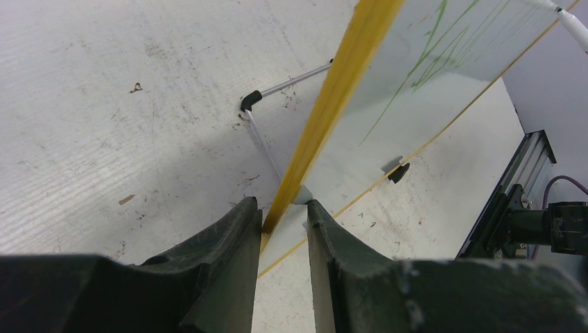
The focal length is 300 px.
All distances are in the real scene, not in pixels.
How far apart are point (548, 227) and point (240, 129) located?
0.536m

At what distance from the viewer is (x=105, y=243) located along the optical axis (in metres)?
0.223

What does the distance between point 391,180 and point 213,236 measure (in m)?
0.356

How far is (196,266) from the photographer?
0.211 feet

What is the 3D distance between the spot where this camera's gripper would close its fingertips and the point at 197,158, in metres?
0.146

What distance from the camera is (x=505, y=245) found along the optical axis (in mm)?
538

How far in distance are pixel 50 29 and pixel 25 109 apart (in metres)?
0.064

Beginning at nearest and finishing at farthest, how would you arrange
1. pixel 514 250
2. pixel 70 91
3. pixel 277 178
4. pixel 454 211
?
pixel 70 91
pixel 277 178
pixel 454 211
pixel 514 250

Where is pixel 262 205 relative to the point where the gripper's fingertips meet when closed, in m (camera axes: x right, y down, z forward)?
(-0.025, 0.018, 0.150)

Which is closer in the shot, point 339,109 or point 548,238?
point 339,109

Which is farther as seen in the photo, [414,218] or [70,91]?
[414,218]

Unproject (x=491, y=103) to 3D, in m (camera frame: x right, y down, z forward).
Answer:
(0.406, -0.136, 0.606)

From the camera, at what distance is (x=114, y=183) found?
0.231m

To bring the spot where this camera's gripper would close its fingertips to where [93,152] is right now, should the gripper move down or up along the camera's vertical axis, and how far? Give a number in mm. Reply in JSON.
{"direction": "up", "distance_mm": 30}

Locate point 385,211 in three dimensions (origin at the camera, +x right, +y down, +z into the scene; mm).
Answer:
(124, 55, 400)

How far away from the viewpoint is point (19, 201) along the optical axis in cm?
20.0

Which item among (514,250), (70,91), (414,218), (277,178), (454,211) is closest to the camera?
(70,91)

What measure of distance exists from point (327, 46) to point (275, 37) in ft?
0.245

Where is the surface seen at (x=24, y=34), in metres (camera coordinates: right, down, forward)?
(-0.191, -0.097, 0.212)

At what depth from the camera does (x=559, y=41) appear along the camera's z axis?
23.99 inches

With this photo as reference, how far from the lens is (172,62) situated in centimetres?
26.5

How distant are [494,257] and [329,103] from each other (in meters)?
0.588

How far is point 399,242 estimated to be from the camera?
409 millimetres

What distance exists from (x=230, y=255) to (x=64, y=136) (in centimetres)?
20.7

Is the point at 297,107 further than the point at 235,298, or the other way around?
the point at 297,107

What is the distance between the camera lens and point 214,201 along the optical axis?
273 millimetres

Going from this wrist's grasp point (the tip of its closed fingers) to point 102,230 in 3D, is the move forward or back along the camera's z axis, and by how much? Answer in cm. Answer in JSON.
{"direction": "forward", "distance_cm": 7.4}
